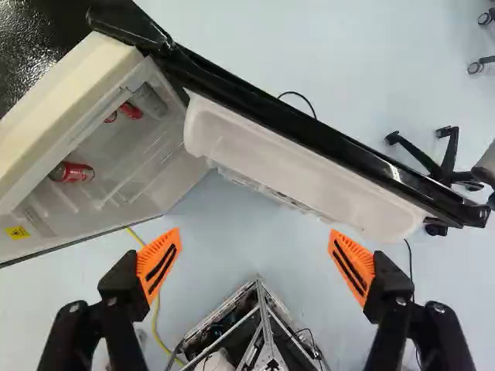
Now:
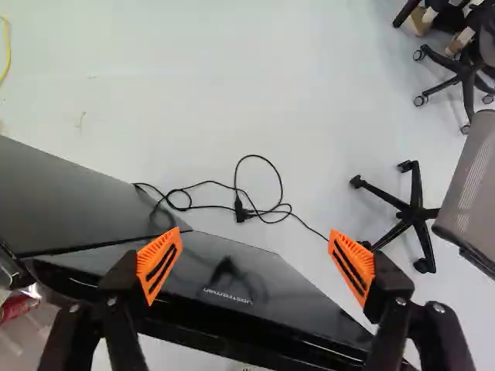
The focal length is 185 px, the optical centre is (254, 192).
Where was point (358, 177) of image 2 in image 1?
[396, 132]
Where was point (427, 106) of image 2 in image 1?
[481, 75]
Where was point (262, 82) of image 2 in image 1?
[317, 11]
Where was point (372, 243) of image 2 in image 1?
hidden
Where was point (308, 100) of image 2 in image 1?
[362, 41]
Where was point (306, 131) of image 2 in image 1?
[354, 75]
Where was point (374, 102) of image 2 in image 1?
[430, 58]
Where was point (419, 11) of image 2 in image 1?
out of view
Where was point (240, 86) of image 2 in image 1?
[292, 11]
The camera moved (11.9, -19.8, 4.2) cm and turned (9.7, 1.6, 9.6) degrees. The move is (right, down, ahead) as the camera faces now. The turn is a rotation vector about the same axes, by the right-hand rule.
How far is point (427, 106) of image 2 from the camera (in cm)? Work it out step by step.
In image 1: (481, 75)
Lens distortion: too large to triangulate
Estimated depth ≈ 125.8 cm
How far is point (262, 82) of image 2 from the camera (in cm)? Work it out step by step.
In image 1: (317, 11)
Lens distortion: too large to triangulate
Estimated depth ≈ 117.5 cm
